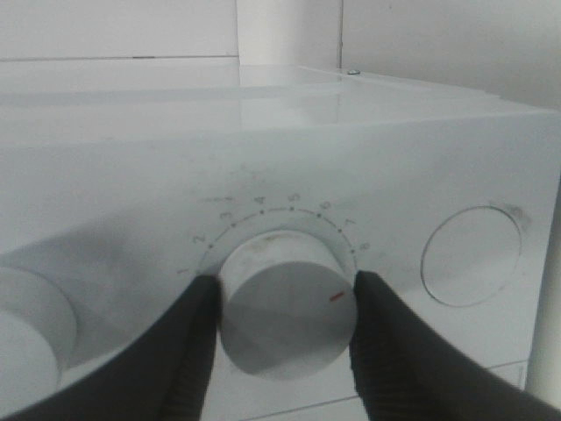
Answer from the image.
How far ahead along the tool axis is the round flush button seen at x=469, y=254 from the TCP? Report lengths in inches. 0.8
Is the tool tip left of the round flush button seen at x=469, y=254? yes
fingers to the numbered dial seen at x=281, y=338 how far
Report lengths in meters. 0.011
